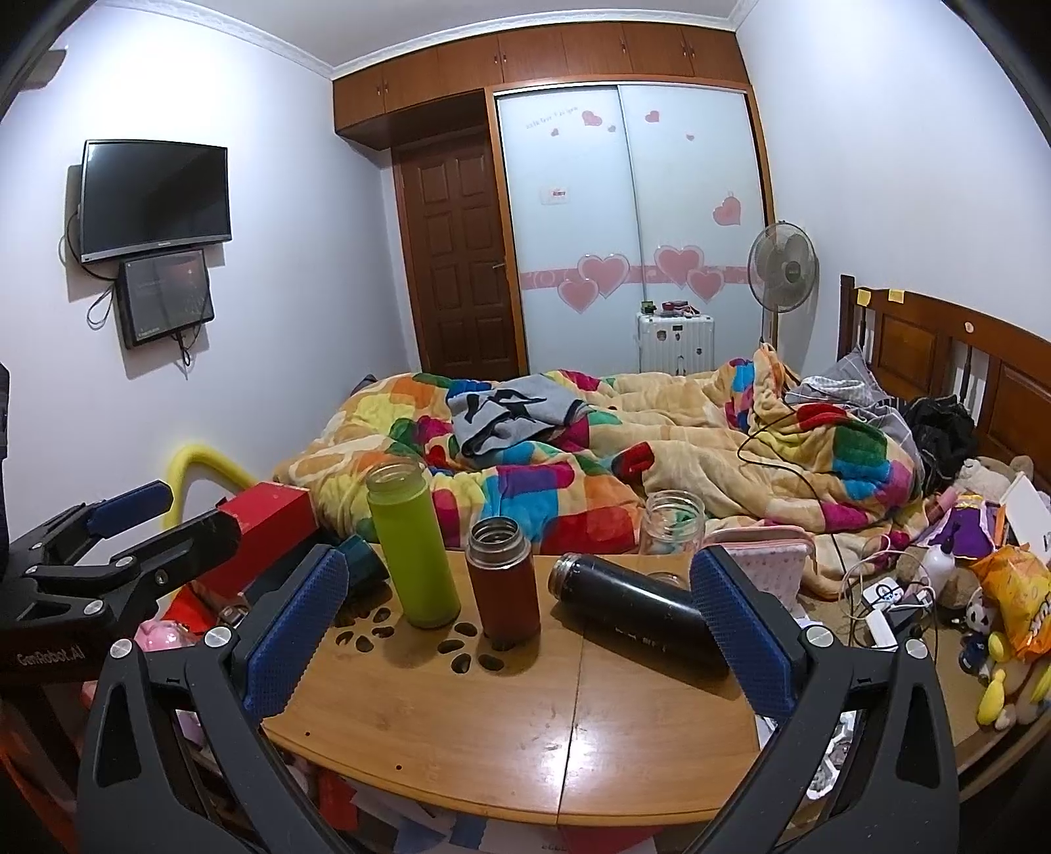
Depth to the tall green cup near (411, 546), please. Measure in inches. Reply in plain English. Relative to the camera, the tall green cup near (411, 546) sits at a depth of 14 inches.
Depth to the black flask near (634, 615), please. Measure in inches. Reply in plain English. Relative to the camera, the black flask near (634, 615) sits at a depth of 13 inches.
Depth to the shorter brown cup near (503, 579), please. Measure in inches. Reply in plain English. Relative to the camera, the shorter brown cup near (503, 579) sits at a depth of 13 inches.
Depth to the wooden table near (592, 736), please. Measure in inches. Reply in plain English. Relative to the camera, the wooden table near (592, 736) sits at a depth of 10 inches.
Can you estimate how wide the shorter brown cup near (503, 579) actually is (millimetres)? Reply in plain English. From the image, the width of the shorter brown cup near (503, 579) is estimated at 57 millimetres.
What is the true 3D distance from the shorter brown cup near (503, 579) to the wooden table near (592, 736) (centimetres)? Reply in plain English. Straight-line distance, the shorter brown cup near (503, 579) to the wooden table near (592, 736): 16 centimetres.
